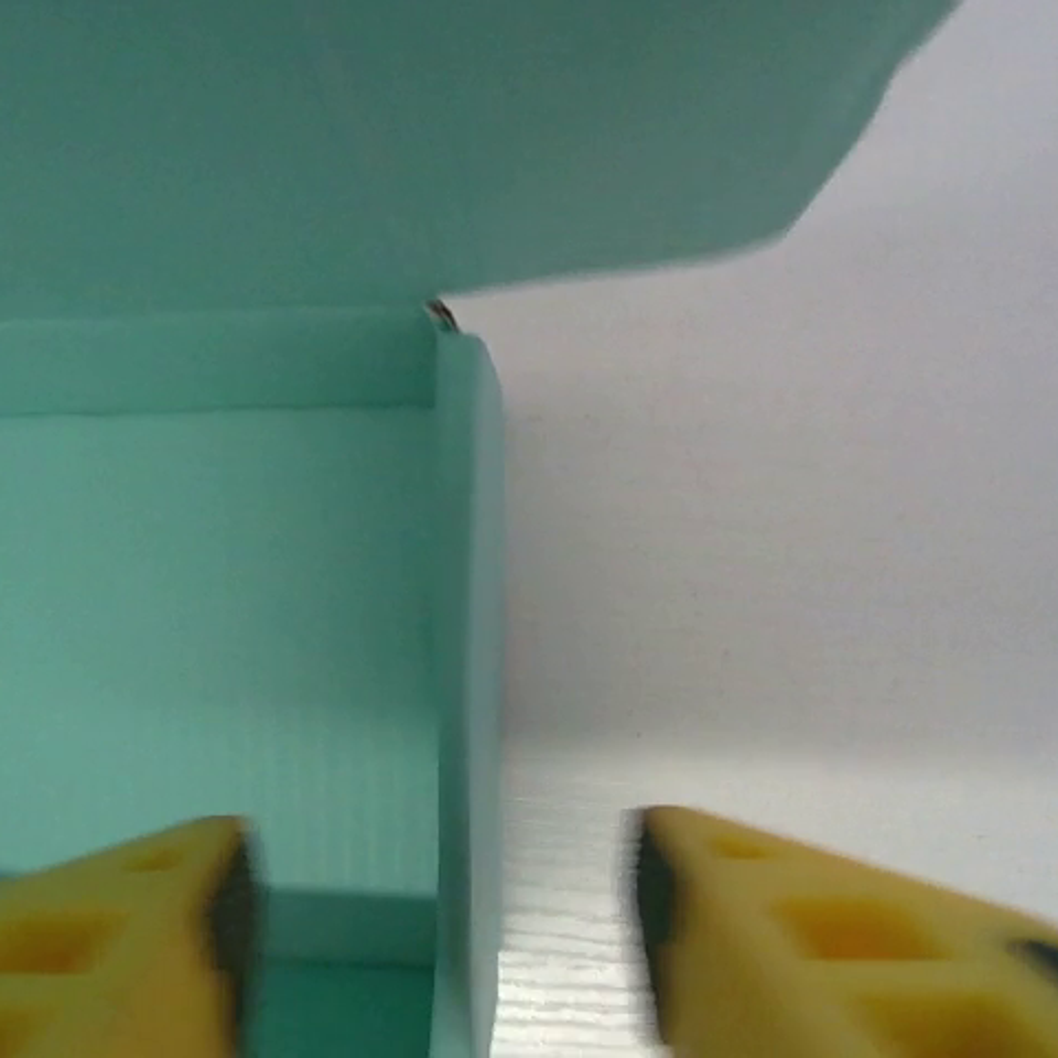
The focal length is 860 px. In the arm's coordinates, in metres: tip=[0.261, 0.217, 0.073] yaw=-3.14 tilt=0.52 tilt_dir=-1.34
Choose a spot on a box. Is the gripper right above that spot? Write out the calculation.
Box: pixel (117, 446)
Spot straight below the gripper: (485, 755)
Gap right in the picture ≈ -0.067 m
Gap up in the picture ≈ 0.053 m
Picture right, in the arm's axes = (cos(yaw), sin(yaw)) = (cos(-3.14), sin(-3.14)) = (-1.000, -0.002)
Picture up, in the arm's axes = (-sin(yaw), cos(yaw)) = (0.002, -1.000)
Move = gap right × picture right + gap up × picture up = -0.067 × (-1.000, -0.002) + 0.053 × (0.002, -1.000) = (0.067, -0.053) m
Goal = tip + move = (0.261, 0.217) + (0.067, -0.053) = (0.328, 0.164) m
Distance to move = √(0.067² + (-0.053)²) = 0.085 m
Lined up (within 0.02 m)? 0.085 ≥ 0.02, so no
